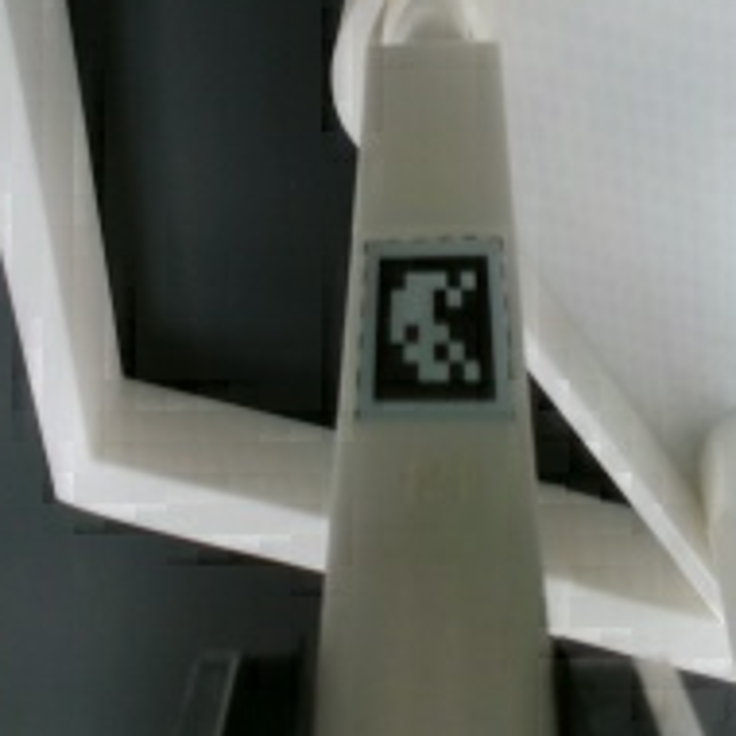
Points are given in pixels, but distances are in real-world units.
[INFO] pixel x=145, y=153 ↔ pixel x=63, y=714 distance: 10 in.
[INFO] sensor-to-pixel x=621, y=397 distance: 9 in.
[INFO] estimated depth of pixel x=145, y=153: 9 in.
